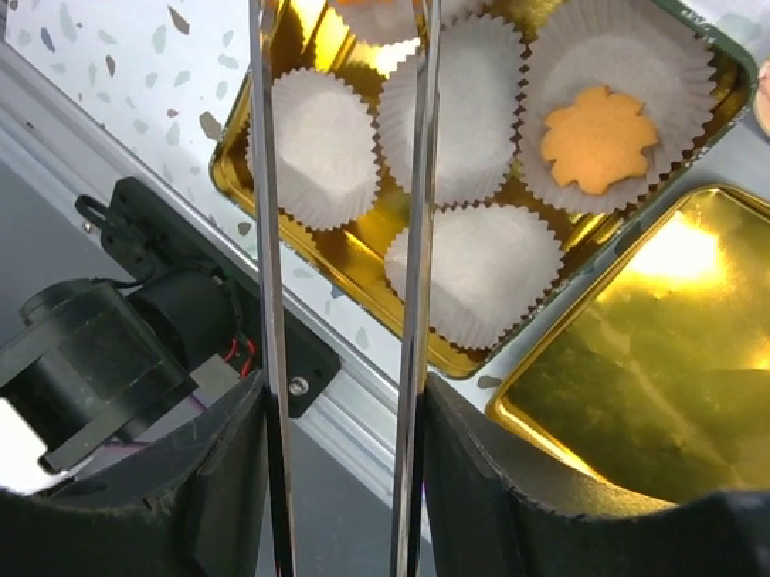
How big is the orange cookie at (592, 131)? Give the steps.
Actual size: about 3.9 cm
Endpoints: (575, 98), (620, 182)
Size in pixels = sqrt((620 - 575)^2 + (182 - 98)^2) = 95 px
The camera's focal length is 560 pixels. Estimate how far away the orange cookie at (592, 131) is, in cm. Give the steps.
Depth = focal length * actual size / size in pixels = 560 * 3.9 / 95 = 23.0 cm
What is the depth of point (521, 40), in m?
0.216
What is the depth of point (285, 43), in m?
0.261
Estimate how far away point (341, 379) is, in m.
0.378
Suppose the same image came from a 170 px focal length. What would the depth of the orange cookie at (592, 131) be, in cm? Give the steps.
Depth = focal length * actual size / size in pixels = 170 * 3.9 / 95 = 7.0 cm
